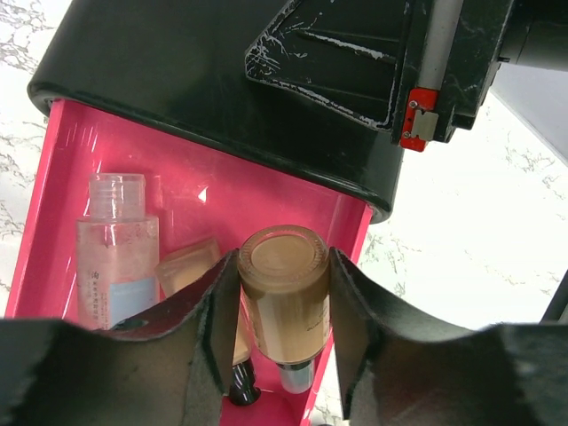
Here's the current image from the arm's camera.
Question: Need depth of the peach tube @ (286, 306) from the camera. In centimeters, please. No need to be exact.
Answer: 13 cm

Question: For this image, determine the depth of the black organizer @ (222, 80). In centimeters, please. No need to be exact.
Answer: 17 cm

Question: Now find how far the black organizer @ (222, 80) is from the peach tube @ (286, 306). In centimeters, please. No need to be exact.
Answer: 11 cm

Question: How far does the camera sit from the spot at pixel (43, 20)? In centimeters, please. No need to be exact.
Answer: 33 cm

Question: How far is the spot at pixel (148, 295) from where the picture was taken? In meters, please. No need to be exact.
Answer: 0.18 m

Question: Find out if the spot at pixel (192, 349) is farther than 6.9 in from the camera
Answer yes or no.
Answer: No

